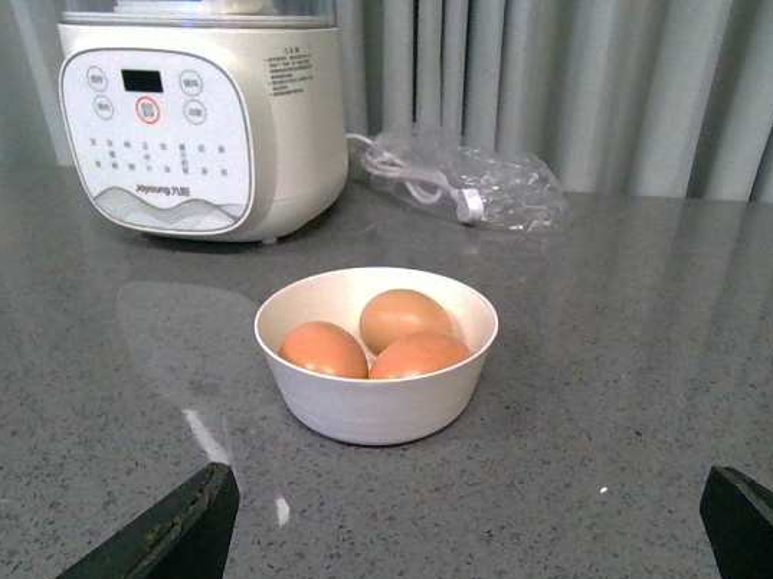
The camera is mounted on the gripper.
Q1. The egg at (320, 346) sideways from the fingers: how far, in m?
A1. 0.052 metres to the left

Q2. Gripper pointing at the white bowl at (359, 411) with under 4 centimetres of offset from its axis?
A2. nope

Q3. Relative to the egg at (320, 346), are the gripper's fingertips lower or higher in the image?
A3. lower

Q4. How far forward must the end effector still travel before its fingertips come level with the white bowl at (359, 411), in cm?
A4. 12.9 centimetres

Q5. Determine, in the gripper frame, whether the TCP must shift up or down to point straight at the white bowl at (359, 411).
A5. down

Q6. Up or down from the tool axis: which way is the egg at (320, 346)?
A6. down

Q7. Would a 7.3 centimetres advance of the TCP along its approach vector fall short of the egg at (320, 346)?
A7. yep

